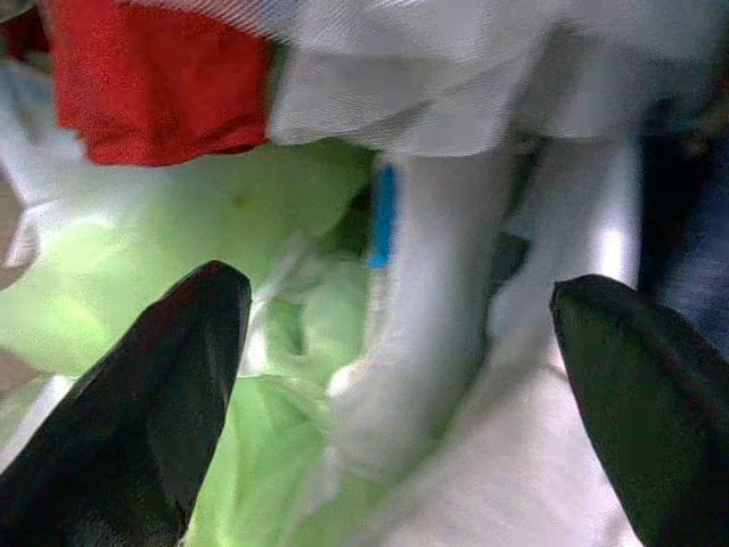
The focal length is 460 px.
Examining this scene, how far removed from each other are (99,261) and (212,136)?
19.4 centimetres

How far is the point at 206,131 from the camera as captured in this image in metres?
0.143

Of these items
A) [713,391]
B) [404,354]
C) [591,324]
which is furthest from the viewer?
[404,354]

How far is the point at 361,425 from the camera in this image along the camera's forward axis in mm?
247

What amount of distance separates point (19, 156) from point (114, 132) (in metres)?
0.163

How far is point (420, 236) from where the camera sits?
0.209 metres

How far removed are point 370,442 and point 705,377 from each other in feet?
0.686

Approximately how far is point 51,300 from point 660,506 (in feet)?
1.082

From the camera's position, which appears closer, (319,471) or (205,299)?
(205,299)

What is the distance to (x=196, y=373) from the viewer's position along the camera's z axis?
0.071 metres

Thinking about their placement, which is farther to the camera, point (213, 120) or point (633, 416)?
point (213, 120)

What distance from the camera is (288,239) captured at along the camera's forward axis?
14.64 inches

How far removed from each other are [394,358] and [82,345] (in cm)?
21.5

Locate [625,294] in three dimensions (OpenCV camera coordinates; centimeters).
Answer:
(4.7, 0.5, 8.4)

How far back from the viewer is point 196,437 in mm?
73

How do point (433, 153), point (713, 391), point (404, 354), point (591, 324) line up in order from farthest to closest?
point (404, 354) > point (433, 153) > point (591, 324) > point (713, 391)

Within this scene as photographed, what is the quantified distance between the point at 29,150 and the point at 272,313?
195 millimetres

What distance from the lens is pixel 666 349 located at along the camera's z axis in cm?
6.8

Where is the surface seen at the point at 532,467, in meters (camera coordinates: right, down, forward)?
(0.043, 0.051, 0.118)

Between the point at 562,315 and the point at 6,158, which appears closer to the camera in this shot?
the point at 562,315

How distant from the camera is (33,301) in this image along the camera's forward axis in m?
0.288

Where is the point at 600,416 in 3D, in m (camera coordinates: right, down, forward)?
(0.043, 0.027, 0.084)

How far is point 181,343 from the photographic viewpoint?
0.067 m
